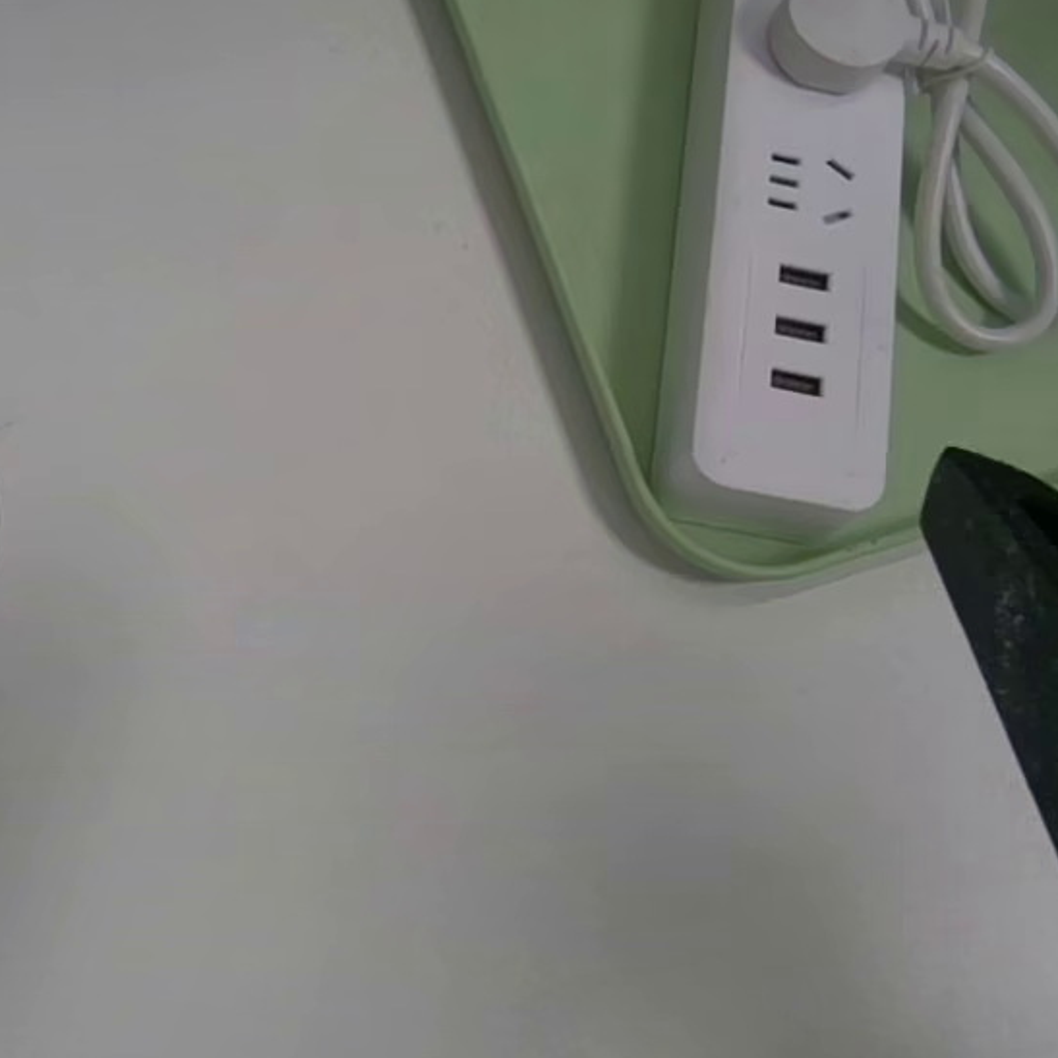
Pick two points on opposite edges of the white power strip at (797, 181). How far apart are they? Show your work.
True size ≈ 5.3 cm
Endpoints: (686, 171), (899, 191)
Apparent size = √((899 − 686)² + (191 − 171)²) = 214 px
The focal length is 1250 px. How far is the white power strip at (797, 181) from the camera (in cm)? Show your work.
Depth = focal length × true size ÷ apparent size = 1250 × 5.3 ÷ 214 = 31.0 cm
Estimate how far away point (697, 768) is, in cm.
30.8
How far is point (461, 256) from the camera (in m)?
0.338
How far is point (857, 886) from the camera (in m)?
0.304
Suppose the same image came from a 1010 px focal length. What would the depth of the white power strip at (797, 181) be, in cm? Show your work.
Depth = focal length × true size ÷ apparent size = 1010 × 5.3 ÷ 214 = 25.0 cm
